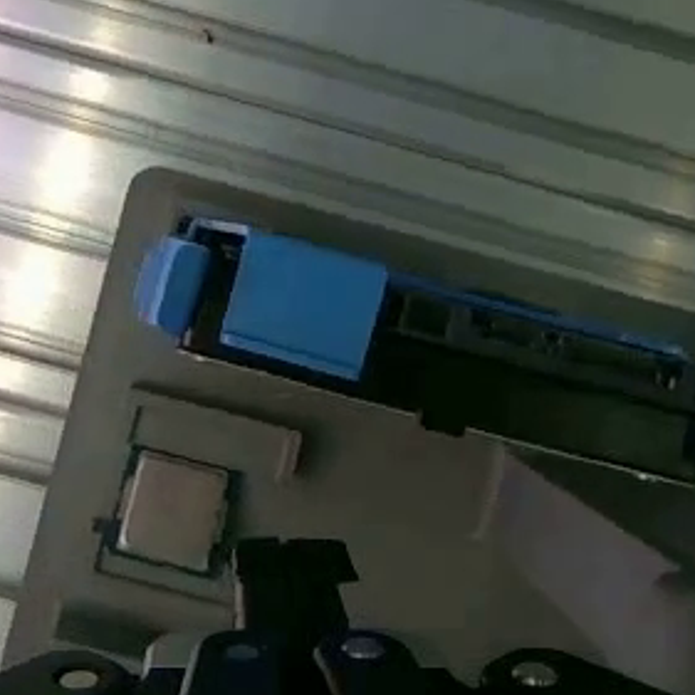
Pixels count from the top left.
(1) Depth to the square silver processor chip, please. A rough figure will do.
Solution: roughly 31 cm
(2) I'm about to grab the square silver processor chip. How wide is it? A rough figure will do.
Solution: roughly 3 cm
